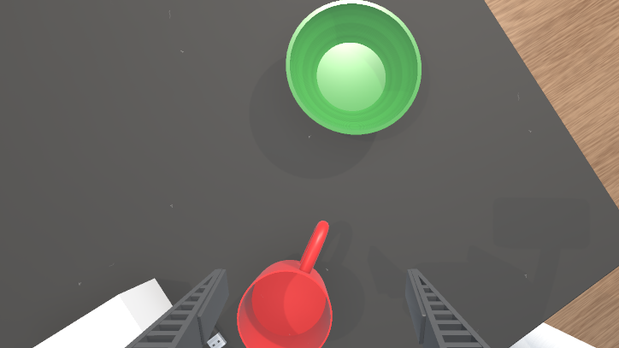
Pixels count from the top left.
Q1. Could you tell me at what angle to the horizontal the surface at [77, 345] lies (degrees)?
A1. Approx. 0 deg

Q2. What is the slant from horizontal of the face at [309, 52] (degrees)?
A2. Approx. 42 deg

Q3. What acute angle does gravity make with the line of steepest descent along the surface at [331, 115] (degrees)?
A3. Approx. 47 deg

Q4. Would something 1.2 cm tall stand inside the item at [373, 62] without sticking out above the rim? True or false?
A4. True

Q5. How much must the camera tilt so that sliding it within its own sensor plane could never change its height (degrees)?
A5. Approx. 5 deg

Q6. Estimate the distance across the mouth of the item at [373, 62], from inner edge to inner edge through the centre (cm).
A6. Approx. 11.2 cm

